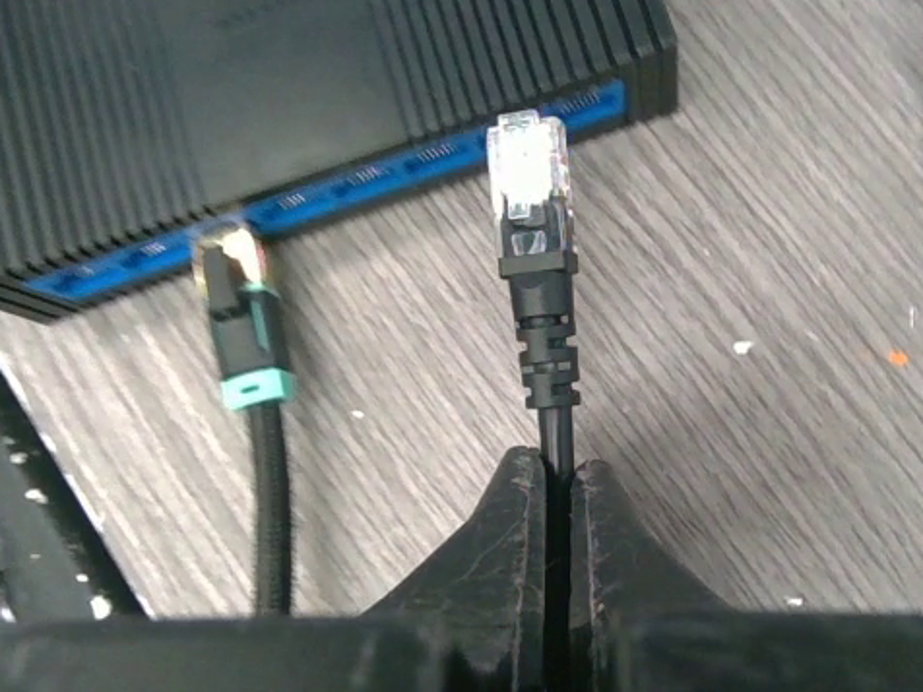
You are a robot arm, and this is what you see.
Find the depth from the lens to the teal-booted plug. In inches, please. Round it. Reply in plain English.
The image puts the teal-booted plug at a depth of 6 in.
